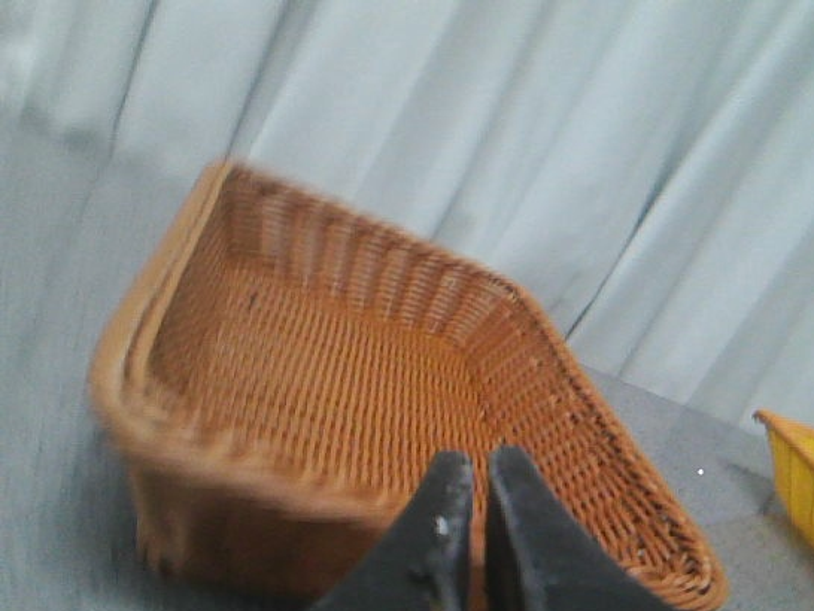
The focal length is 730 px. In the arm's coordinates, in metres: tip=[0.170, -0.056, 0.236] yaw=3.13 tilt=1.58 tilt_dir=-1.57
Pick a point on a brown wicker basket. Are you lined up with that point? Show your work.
Brown wicker basket: pixel (295, 350)
Going straight down, the gripper lands: below the picture
Gap right in the picture ≈ -0.047 m
Gap up in the picture ≈ 0.285 m
Picture right, in the arm's axes = (cos(yaw), sin(yaw)) = (cos(3.13), sin(3.13)) = (-1.000, 0.012)
Picture up, in the arm's axes = (-sin(yaw), cos(yaw)) = (-0.012, -1.000)
Move = gap right * picture right + gap up * picture up = -0.047 * (-1.000, 0.012) + 0.285 * (-0.012, -1.000) = (0.044, -0.286) m
New position = tip + move = (0.170, -0.056) + (0.044, -0.286) = (0.214, -0.342) m
Length of the move = sqrt(0.044^2 + (-0.286)^2) = 0.289 m
Lined up (within 0.02 m)? 0.289 >= 0.02, so no
